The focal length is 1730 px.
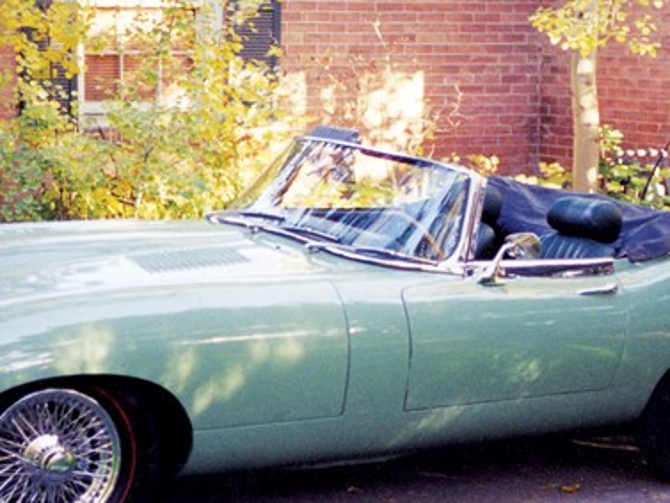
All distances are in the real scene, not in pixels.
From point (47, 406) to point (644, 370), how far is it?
2350 millimetres

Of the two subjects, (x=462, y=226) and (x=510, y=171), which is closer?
(x=462, y=226)

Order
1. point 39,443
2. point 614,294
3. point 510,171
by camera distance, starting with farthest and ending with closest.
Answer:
1. point 510,171
2. point 614,294
3. point 39,443

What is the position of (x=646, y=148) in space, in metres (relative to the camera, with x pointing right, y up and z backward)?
(2.50, 0.83, -14.00)

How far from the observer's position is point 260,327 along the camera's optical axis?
18.9 feet

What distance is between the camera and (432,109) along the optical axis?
14729 millimetres

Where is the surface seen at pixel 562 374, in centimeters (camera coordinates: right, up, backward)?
(84, -45, -641)

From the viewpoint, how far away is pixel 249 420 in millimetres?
5789

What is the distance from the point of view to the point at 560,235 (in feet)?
22.5

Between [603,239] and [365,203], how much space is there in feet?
3.02

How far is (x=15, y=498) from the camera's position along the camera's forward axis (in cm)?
551

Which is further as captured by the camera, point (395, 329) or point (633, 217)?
point (633, 217)

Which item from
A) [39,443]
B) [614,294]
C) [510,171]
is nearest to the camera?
[39,443]

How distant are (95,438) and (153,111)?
16.6 feet

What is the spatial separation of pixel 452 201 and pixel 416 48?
8281 mm

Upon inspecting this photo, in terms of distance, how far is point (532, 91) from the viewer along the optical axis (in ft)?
49.7

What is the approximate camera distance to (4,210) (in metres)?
10.1

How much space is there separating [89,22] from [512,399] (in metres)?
5.50

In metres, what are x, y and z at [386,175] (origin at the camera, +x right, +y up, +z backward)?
(0.20, 0.29, -6.59)

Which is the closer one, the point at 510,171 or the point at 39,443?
the point at 39,443

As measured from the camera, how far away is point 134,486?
5.70 m

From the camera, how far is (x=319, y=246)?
6.36 meters

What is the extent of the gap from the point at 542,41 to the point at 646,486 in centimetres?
862
